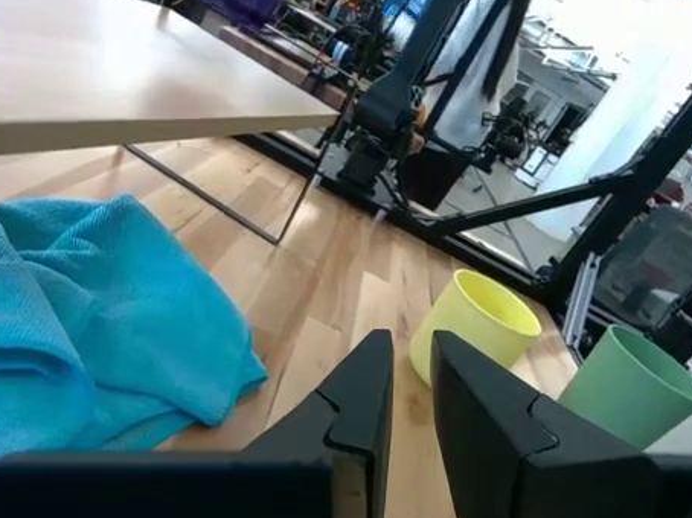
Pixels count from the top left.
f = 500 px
Input: Suppose the picture is shown in a mirror. Does the green cup then appear on the right? Return JSON.
Output: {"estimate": "no"}
Input: If the green cup switched sides relative to the gripper, would it end up on the camera's left? Return JSON.
Output: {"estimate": "yes"}
